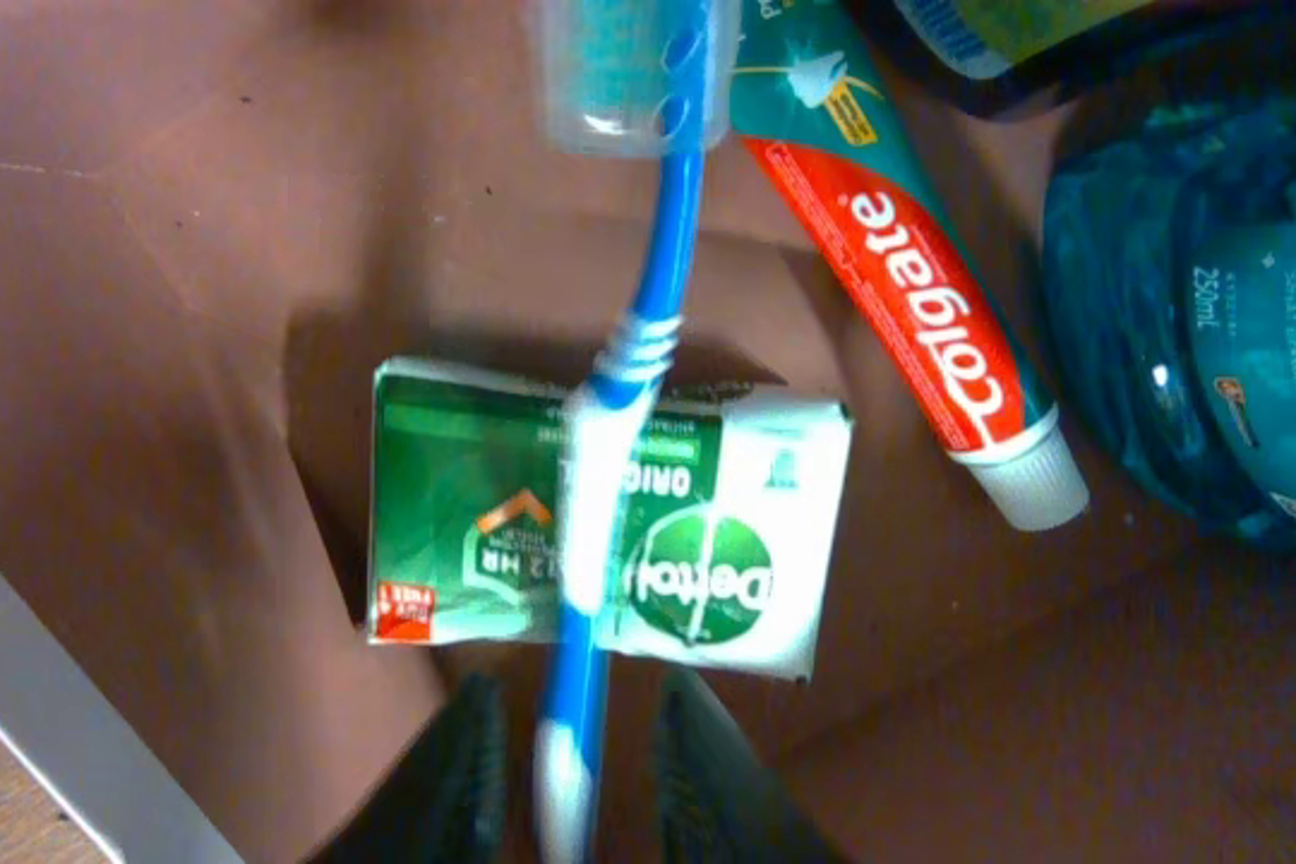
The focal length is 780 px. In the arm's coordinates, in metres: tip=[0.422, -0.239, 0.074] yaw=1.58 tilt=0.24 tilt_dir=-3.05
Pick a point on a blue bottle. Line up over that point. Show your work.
Blue bottle: pixel (1198, 214)
Where the gripper would land: (587, 570)
Offset right in the image ≈ 0.094 m
Offset up in the image ≈ 0.061 m
Image right, in the arm's axes = (cos(yaw), sin(yaw)) = (cos(1.58), sin(1.58)) = (-0.009, 1.000)
Image up, in the arm's axes = (-sin(yaw), cos(yaw)) = (-1.000, -0.009)
Move = offset right * image right + offset up * image up = 0.094 * (-0.009, 1.000) + 0.061 * (-1.000, -0.009) = (-0.062, 0.093) m
New position = tip + move = (0.422, -0.239) + (-0.062, 0.093) = (0.360, -0.146) m
Length of the move = sqrt((-0.062)^2 + 0.093^2) = 0.112 m
Lined up before the move (within 0.02 m)? 0.112 >= 0.02, so no
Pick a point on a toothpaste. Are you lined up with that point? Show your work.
Toothpaste: pixel (814, 118)
Where the gripper would land: (587, 570)
Offset right in the image ≈ 0.038 m
Offset up in the image ≈ 0.078 m
Image right, in the arm's axes = (cos(yaw), sin(yaw)) = (cos(1.58), sin(1.58)) = (-0.009, 1.000)
Image up, in the arm's axes = (-sin(yaw), cos(yaw)) = (-1.000, -0.009)
Move = offset right * image right + offset up * image up = 0.038 * (-0.009, 1.000) + 0.078 * (-1.000, -0.009) = (-0.078, 0.037) m
New position = tip + move = (0.422, -0.239) + (-0.078, 0.037) = (0.344, -0.202) m
Length of the move = sqrt((-0.078)^2 + 0.037^2) = 0.086 m
Lined up (within 0.02 m)? 0.086 >= 0.02, so no
